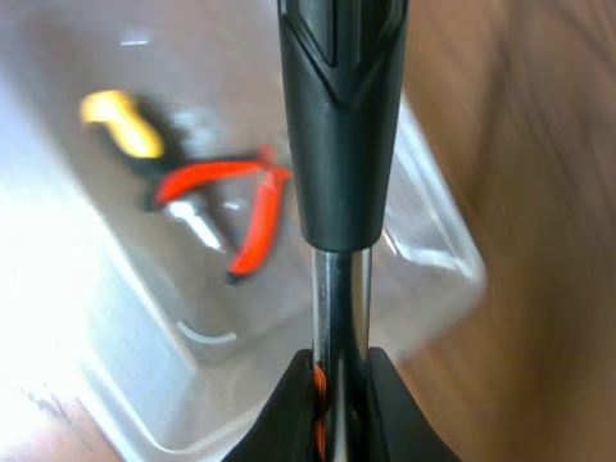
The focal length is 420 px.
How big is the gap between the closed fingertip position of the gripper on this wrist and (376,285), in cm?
20.5

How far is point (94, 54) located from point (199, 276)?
151mm

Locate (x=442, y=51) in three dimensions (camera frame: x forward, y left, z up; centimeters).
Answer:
(28.7, -9.5, 12.7)

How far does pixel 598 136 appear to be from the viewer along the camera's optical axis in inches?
12.07

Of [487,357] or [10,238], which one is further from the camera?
[487,357]

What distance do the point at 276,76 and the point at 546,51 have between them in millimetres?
201

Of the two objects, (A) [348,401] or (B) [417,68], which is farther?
(B) [417,68]

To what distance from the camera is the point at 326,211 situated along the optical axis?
0.208ft

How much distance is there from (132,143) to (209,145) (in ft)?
0.15

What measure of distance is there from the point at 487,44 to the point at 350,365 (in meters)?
0.30

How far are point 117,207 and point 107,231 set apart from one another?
0.02 metres

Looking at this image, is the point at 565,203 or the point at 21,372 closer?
the point at 21,372

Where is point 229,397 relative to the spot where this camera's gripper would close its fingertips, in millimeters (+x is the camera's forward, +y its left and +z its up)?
(194, 60, -79)

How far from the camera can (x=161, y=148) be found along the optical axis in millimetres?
271

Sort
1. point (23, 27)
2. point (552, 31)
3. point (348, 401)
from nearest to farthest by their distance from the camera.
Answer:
point (348, 401)
point (23, 27)
point (552, 31)

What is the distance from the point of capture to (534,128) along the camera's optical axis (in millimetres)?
300

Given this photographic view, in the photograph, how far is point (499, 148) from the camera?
29.8 centimetres

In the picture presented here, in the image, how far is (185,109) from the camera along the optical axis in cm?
27.1

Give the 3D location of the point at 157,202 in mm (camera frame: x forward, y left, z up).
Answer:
(273, 96, 19)

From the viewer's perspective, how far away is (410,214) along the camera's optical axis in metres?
0.29

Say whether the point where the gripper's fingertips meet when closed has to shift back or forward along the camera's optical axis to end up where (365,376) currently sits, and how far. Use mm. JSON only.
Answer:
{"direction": "back", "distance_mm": 18}

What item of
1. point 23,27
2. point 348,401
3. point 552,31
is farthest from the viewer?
point 552,31

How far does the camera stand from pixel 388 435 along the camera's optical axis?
59 millimetres

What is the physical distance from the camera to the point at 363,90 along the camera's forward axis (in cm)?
5.5

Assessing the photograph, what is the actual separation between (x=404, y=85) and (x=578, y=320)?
230 mm

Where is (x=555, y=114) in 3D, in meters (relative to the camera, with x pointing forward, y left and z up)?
(0.301, -0.187, 0.088)

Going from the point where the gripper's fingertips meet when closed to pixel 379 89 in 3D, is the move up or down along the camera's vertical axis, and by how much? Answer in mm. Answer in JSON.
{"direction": "up", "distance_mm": 54}
